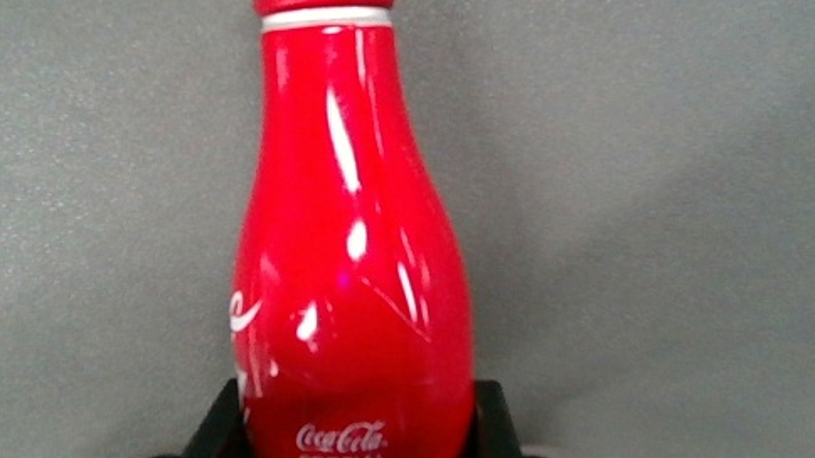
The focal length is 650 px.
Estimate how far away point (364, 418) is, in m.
0.12
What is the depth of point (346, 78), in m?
0.12
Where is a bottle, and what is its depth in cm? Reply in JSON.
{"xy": [349, 310], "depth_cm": 11.7}
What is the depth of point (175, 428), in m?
0.17
